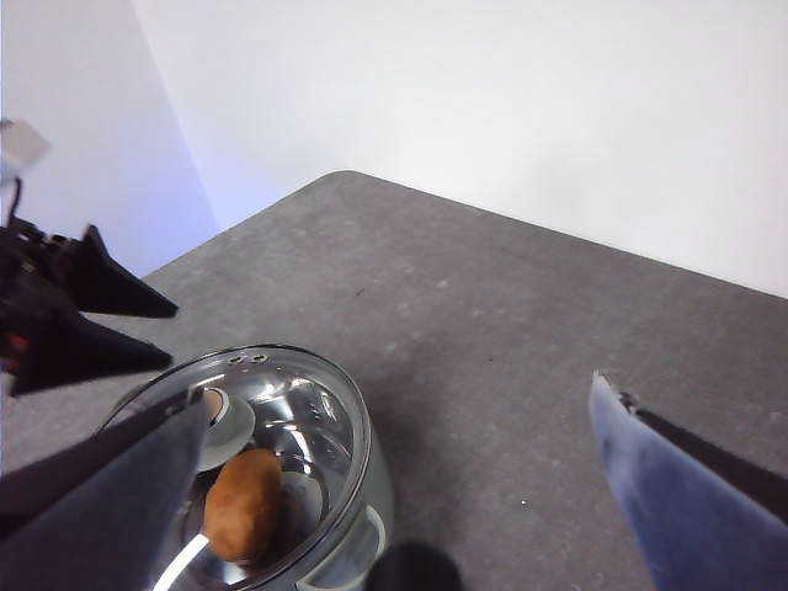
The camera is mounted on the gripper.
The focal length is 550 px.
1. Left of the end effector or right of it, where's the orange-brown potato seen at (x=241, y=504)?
Left.
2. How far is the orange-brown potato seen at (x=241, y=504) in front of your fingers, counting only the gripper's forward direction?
Approx. 23.7 cm.
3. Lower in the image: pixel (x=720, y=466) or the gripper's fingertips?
Pixel (x=720, y=466).
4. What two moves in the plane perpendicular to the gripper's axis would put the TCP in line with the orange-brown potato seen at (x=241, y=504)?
Left by 12.8 cm, then down by 24.3 cm.
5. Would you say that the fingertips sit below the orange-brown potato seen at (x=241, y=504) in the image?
No.
